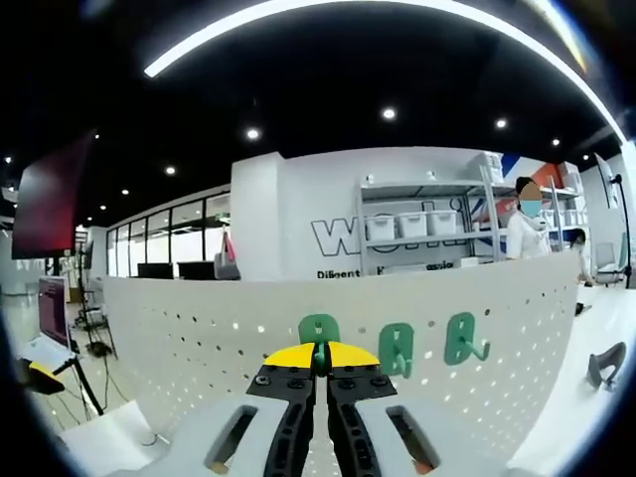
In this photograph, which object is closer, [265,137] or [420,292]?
[420,292]

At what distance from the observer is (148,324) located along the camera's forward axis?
0.185m

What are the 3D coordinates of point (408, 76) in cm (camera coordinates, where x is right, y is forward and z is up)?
(94.4, 156.2, 183.6)

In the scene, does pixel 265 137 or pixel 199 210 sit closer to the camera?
pixel 265 137

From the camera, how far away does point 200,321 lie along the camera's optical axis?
16.6cm

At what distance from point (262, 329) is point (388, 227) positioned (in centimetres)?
194.7

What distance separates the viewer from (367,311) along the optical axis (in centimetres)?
13.9

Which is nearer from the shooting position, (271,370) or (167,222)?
(271,370)

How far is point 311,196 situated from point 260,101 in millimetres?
1431

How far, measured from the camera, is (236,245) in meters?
2.539

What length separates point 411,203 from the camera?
8.078 feet

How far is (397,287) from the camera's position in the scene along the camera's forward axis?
0.445ft

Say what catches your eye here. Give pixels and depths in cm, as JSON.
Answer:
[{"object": "green hook", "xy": [318, 333], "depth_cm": 12.6}]

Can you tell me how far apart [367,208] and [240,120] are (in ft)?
6.879

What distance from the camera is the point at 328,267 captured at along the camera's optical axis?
2.592 meters

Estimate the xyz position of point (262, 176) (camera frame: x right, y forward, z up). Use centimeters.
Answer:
(-75.4, 253.6, 89.7)

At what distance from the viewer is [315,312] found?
14.5 cm

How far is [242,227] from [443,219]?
2.316 m
